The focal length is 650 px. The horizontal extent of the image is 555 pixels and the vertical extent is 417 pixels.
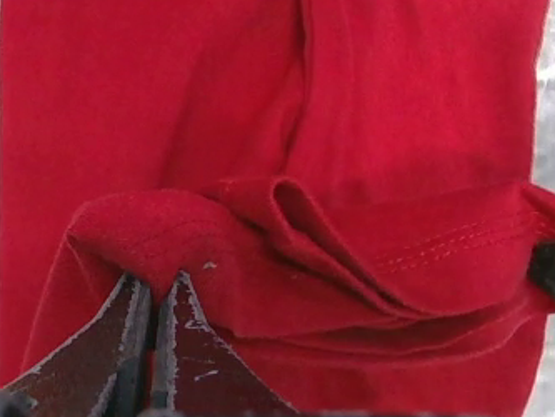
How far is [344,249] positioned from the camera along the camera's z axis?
6.73 inches

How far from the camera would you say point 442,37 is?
0.901 feet

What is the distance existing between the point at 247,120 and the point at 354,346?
87 millimetres

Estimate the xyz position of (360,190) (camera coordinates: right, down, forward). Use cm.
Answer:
(3.0, -0.6, 24.7)

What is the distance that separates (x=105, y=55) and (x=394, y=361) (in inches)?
5.18

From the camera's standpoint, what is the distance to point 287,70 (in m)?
0.238

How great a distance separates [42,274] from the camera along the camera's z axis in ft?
0.644

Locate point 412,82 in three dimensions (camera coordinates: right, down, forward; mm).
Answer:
(52, -49, 264)

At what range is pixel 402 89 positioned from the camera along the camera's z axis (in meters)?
0.261

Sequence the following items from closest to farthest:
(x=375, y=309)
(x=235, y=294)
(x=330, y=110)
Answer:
(x=235, y=294)
(x=375, y=309)
(x=330, y=110)

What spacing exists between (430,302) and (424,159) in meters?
0.087

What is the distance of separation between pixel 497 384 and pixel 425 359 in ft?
0.296

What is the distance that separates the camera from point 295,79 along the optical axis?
23.6cm

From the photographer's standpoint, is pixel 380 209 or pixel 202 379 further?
pixel 380 209

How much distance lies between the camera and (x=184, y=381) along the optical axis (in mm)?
82

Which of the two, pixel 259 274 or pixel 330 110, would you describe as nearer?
pixel 259 274

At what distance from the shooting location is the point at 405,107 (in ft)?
0.859

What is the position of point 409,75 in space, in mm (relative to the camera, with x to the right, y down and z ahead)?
(50, -52, 263)

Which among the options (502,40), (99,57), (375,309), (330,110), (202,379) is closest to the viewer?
(202,379)

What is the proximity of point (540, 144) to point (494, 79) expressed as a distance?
0.141 ft

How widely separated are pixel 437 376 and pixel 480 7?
152 mm

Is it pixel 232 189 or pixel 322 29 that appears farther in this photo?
pixel 322 29

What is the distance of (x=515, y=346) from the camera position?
0.903ft
